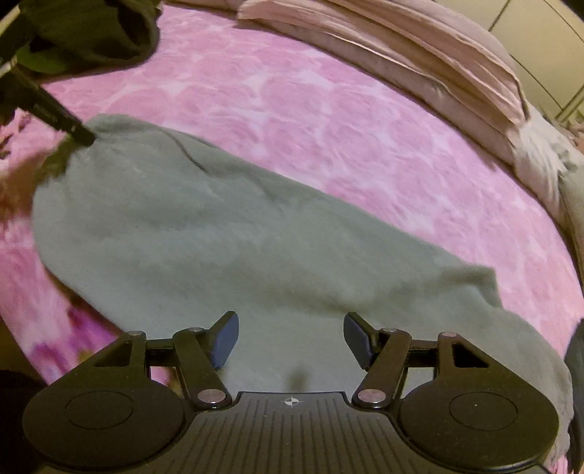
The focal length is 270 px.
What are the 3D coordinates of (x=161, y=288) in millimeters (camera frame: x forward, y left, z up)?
(204, 104, -26)

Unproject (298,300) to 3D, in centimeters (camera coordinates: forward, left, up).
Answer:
(22.9, -0.9, -3.7)

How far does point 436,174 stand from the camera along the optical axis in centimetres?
37.3

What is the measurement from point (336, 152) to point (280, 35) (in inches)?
16.92

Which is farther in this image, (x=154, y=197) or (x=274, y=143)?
(x=274, y=143)

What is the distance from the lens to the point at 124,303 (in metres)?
0.190

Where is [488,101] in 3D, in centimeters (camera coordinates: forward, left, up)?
(40.2, -44.3, 34.0)

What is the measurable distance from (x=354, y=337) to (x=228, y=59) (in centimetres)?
50.1

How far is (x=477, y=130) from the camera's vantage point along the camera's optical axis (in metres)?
0.471

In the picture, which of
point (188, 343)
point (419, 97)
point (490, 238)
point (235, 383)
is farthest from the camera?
point (419, 97)

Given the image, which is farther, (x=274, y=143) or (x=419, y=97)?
(x=419, y=97)

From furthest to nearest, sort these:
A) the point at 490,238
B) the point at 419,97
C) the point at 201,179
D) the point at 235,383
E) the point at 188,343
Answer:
1. the point at 419,97
2. the point at 490,238
3. the point at 201,179
4. the point at 235,383
5. the point at 188,343

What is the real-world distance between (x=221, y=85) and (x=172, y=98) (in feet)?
0.258

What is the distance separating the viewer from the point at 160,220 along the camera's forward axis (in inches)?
9.06

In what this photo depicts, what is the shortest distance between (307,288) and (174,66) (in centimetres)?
43.1

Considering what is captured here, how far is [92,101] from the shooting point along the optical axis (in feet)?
0.944

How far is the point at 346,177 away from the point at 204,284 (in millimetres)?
208

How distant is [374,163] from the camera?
0.340 meters

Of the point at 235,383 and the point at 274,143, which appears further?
the point at 274,143

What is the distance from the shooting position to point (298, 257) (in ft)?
0.800

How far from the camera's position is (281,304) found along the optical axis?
225mm

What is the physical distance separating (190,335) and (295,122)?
0.329 m

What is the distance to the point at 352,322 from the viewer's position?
0.112 metres
